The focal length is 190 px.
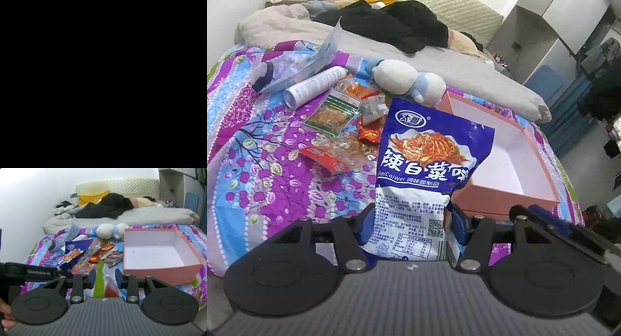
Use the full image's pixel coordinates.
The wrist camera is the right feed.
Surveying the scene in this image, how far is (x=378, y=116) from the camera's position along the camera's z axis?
45.3 cm

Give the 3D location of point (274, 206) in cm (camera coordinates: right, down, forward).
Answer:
(-23.5, 7.5, 26.0)

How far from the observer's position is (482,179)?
0.52m

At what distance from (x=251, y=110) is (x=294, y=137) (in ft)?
0.51

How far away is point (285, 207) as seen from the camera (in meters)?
0.27

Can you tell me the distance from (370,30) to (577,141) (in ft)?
8.51

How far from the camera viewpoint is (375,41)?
69.0 cm

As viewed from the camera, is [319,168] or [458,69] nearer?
[319,168]

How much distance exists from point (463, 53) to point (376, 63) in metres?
0.86

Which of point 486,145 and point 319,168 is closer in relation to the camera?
point 486,145

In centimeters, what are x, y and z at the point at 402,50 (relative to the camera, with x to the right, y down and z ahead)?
(-4.8, -48.3, 73.4)

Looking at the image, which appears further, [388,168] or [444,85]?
[444,85]

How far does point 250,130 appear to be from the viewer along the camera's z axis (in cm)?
28.7

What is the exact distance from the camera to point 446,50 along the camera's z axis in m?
0.95

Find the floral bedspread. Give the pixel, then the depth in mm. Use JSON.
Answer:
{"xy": [258, 168], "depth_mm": 279}

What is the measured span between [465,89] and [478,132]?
25.14 inches

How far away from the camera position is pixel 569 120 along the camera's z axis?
1844 mm

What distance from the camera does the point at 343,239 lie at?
0.07 m

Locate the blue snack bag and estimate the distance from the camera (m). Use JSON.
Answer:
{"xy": [432, 155], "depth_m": 0.168}
